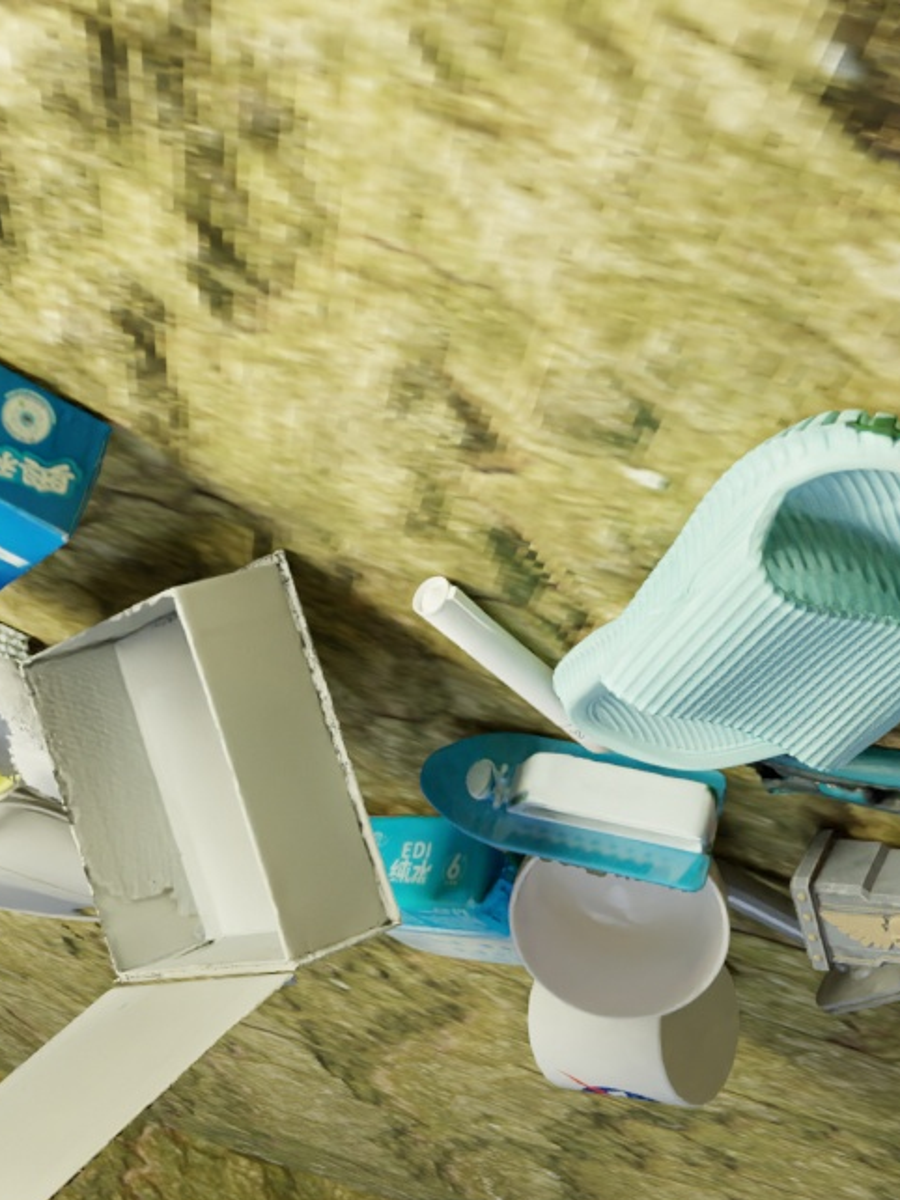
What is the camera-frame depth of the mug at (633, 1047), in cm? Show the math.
Edges: (531, 1048), (739, 1031)
Physical size parallel to the image plane ~ 12.6 cm
Size in pixels = sqrt((739 - 531)**2 + (1048 - 1031)**2) = 209 px
Focal length ~ 1710 px
Distance = focal length * physical size / size in pixels = 1710 * 12.6 / 209 = 103.1 cm
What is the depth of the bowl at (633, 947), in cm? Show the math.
Edges: (511, 935), (729, 935)
Physical size parallel to the image plane ~ 10.7 cm
Size in pixels = 729 - 511 = 218 px
Distance = focal length * physical size / size in pixels = 1710 * 10.7 / 218 = 83.9 cm
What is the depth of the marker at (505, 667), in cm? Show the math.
Edges: (415, 592), (605, 749)
Physical size parallel to the image plane ~ 10.3 cm
Size in pixels = sqrt((605 - 415)**2 + (749 - 592)**2) = 246 px
Distance = focal length * physical size / size in pixels = 1710 * 10.3 / 246 = 71.6 cm
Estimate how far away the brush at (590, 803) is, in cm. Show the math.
Edges: (421, 770), (714, 836)
Physical size parallel to the image plane ~ 13.5 cm
Size in pixels = sqrt((714 - 421)**2 + (836 - 770)**2) = 300 px
Distance = focal length * physical size / size in pixels = 1710 * 13.5 / 300 = 77.0 cm
